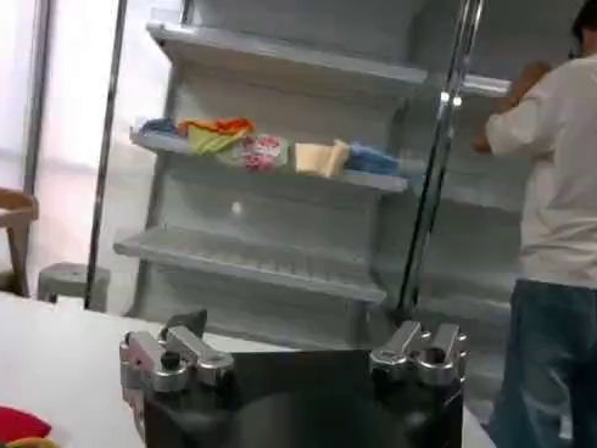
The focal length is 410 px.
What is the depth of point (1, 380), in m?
0.41
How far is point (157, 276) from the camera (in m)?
1.68
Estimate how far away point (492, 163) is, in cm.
119.7
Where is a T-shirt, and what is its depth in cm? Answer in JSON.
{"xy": [585, 123], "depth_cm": 99.5}
